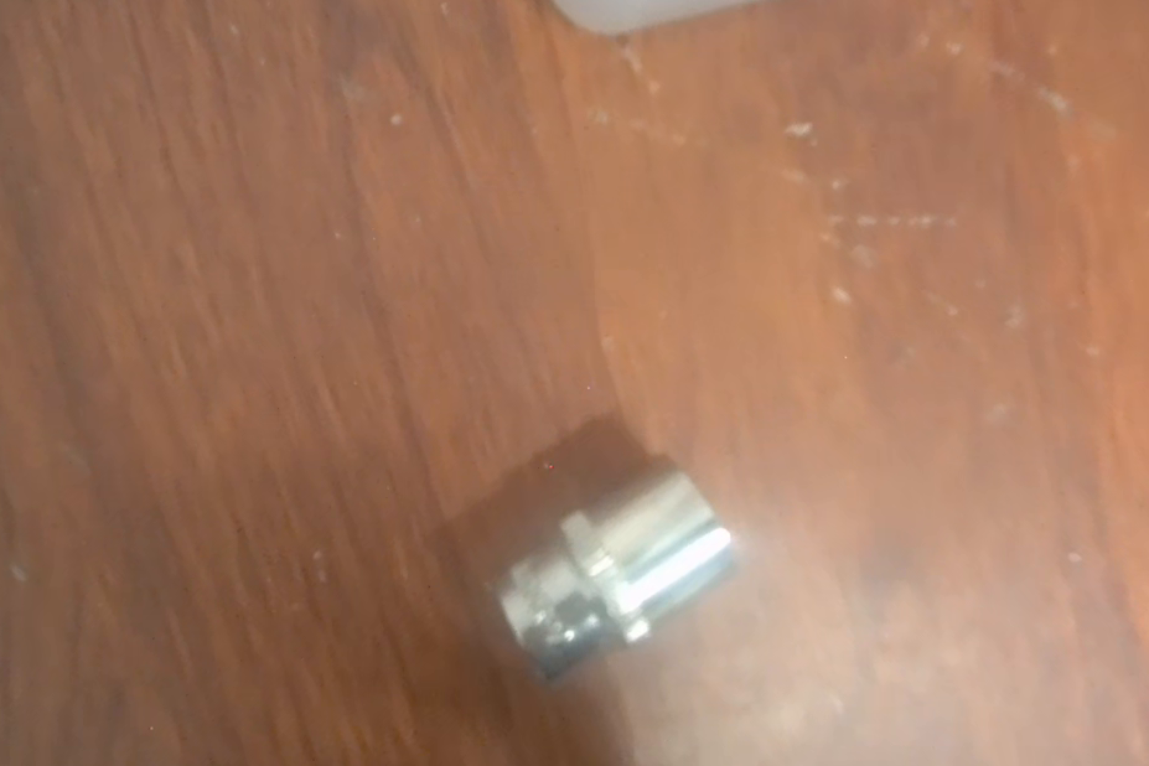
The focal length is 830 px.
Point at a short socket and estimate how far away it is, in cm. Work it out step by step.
Pixel: (633, 553)
Endpoints: (517, 638), (708, 503)
Span in the image = sqrt((708 - 517)^2 + (638 - 503)^2) = 234 px
Real span: about 2.6 cm
Distance = focal length * real span / span in the image = 830 * 2.6 / 234 = 9.2 cm
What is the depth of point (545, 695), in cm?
10.7
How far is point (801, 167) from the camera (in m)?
0.110
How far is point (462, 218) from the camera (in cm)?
10.6
